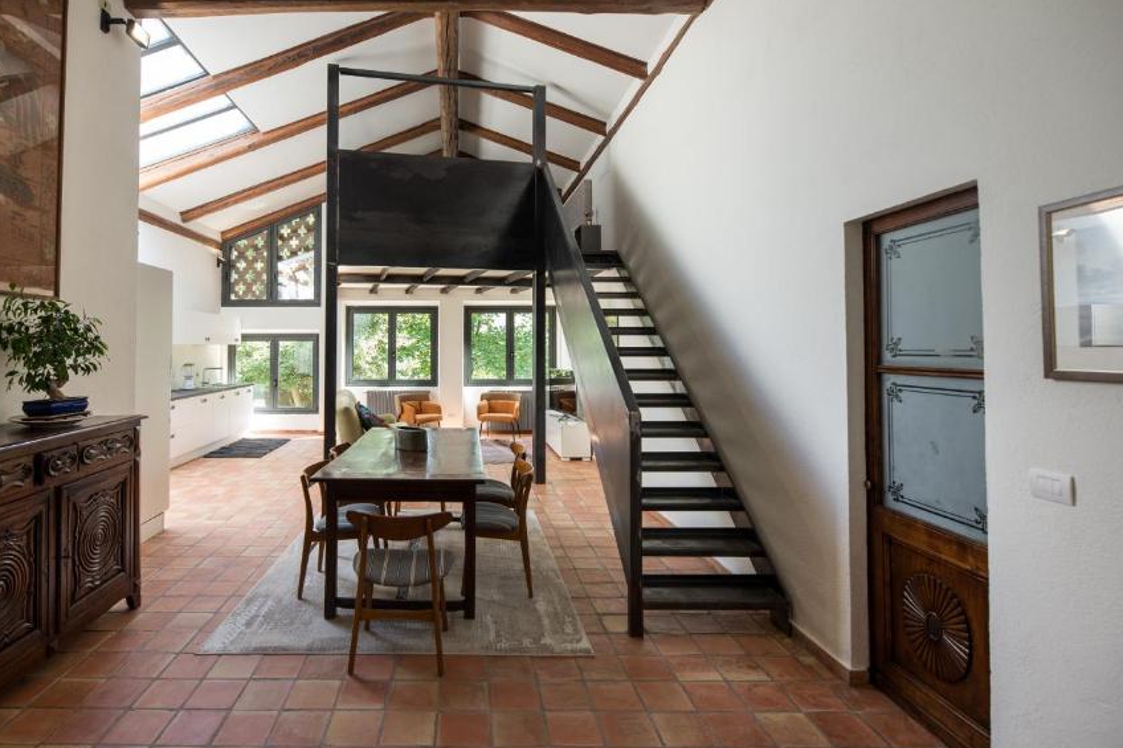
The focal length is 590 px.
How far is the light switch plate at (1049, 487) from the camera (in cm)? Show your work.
Endpoints: (1029, 483), (1075, 491)
Physical span: about 13.2 cm
Span in pixels = sqrt((1075 - 1029)^2 + (491 - 483)^2) = 47 px
Distance = focal length * physical span / span in pixels = 590 * 13.2 / 47 = 165.7 cm
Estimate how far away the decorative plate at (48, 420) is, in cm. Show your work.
Endpoints: (9, 420), (88, 417)
Physical span: about 37.0 cm
Span in pixels = sqrt((88 - 9)^2 + (420 - 417)^2) = 79 px
Distance = focal length * physical span / span in pixels = 590 * 37.0 / 79 = 276.3 cm
